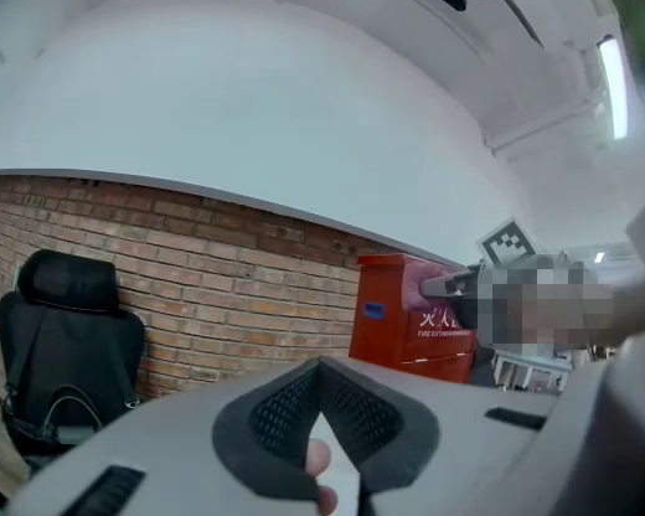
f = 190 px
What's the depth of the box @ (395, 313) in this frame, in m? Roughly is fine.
0.37 meters.
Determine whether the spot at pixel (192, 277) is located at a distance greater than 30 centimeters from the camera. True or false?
True.
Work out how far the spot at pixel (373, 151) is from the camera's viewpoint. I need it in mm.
735 millimeters.
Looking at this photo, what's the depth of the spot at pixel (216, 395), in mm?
60 millimeters.
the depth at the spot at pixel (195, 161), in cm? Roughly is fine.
48 centimeters.
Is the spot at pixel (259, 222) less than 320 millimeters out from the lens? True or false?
False.
